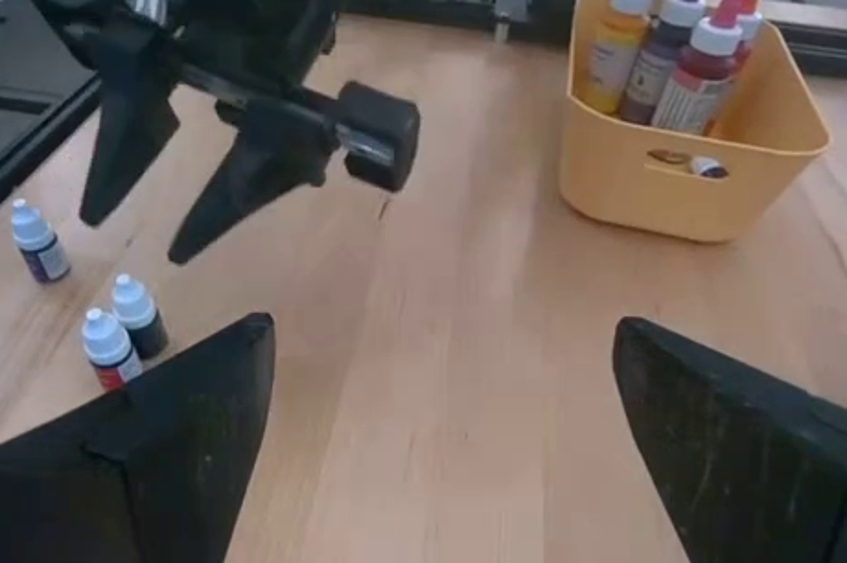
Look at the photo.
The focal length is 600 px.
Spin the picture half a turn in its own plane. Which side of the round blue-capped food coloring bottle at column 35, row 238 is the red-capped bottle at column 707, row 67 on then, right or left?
left
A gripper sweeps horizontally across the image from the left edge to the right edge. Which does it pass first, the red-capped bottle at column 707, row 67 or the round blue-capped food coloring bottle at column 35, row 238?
the round blue-capped food coloring bottle
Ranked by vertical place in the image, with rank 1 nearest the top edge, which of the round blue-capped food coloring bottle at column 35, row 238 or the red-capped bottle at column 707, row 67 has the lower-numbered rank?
the red-capped bottle
